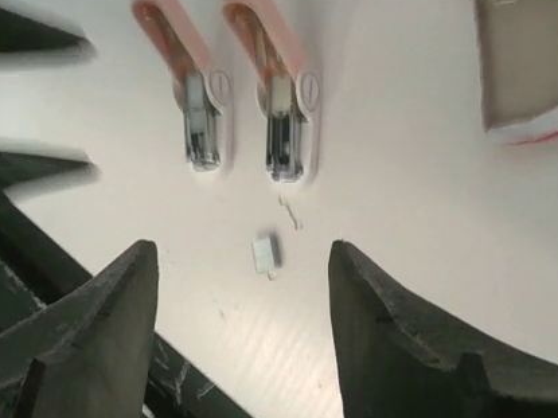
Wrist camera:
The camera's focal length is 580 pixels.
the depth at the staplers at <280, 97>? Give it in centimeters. The camera is 29.7 cm from the staplers at <280, 97>.
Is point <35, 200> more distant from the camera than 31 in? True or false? False.
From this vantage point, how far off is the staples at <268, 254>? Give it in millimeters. Roughly 313 mm.
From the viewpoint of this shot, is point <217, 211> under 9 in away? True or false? False.
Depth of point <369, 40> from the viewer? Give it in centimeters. It's roughly 29.8 cm from the lens.
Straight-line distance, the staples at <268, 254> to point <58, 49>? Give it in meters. I get 0.151 m.
